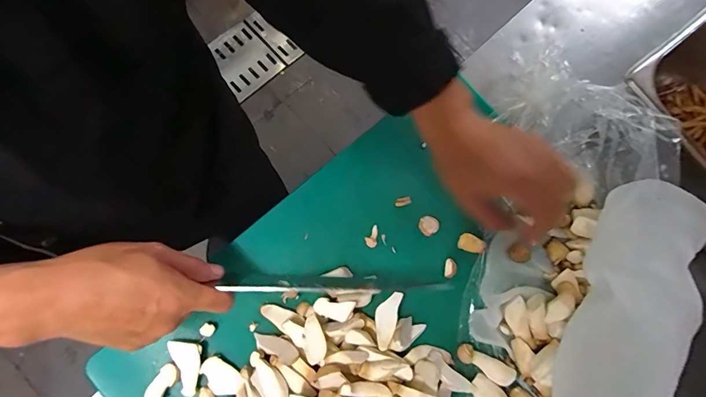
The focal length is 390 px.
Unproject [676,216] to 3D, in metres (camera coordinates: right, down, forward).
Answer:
(0.265, 0.014, 0.320)

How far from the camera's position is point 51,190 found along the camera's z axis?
0.302 m

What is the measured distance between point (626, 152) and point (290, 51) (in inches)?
49.88

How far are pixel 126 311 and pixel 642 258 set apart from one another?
0.401 meters

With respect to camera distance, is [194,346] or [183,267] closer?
[183,267]

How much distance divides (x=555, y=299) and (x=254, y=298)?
0.969 ft

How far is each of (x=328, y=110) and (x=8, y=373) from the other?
125.4cm

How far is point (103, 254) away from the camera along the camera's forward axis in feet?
0.926

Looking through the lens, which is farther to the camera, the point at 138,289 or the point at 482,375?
the point at 482,375

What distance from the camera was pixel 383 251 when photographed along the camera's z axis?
0.412 m

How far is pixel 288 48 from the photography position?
1.429 metres

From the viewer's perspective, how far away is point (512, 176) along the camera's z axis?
325 millimetres

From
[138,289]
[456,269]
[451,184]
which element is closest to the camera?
[138,289]

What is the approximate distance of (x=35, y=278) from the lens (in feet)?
0.858

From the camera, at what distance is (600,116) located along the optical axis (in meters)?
0.371

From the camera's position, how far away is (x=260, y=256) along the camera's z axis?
1.300 ft

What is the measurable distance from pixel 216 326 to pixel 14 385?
1204 millimetres

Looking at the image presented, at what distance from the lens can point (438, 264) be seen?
1.352 ft

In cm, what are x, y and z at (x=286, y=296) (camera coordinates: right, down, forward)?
(-6.6, 9.8, 39.0)

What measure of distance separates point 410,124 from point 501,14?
1.402 meters

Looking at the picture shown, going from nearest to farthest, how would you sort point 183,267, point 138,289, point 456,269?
point 138,289 → point 183,267 → point 456,269

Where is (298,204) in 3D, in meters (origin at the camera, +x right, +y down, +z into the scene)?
(-0.059, 0.007, 0.422)
